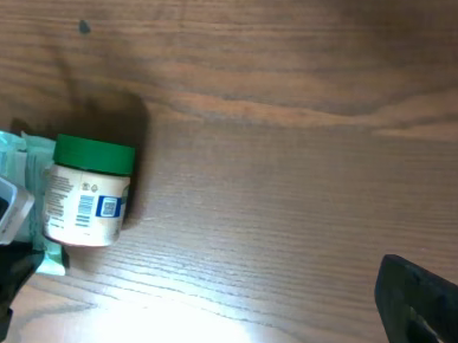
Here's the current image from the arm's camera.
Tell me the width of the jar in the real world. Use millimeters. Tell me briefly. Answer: About 62 mm, judging by the image.
